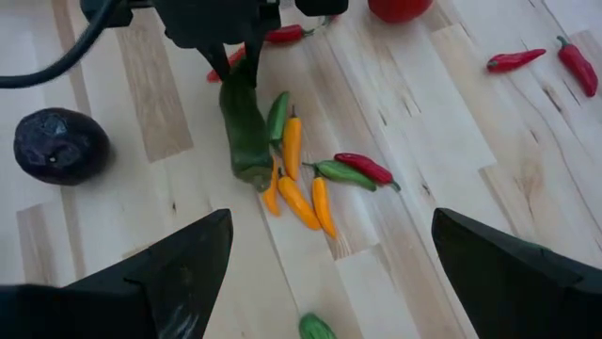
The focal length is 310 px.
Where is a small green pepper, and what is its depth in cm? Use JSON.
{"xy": [333, 169], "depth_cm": 27.6}
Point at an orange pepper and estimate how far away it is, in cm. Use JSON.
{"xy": [293, 128], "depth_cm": 28.6}
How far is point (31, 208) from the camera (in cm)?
28.6
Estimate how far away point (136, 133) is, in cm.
30.1
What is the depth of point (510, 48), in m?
0.309
